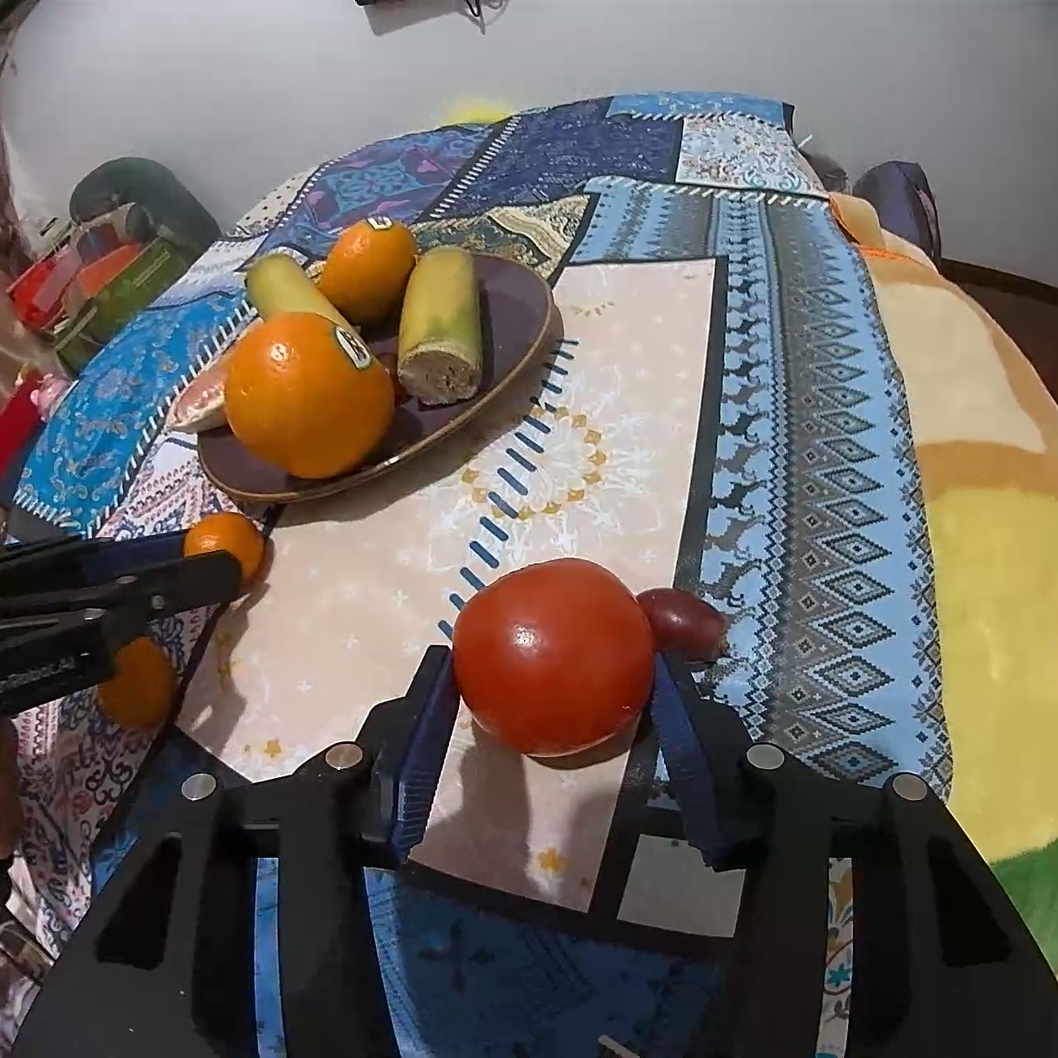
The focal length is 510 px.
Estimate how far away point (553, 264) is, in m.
0.27
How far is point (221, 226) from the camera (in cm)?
110.9
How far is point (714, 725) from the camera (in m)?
0.09
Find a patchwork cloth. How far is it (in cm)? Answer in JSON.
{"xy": [733, 427], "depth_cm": 17.3}
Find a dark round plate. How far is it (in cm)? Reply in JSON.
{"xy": [521, 321], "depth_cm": 21.3}
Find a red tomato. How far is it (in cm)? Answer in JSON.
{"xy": [553, 648], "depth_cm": 10.3}
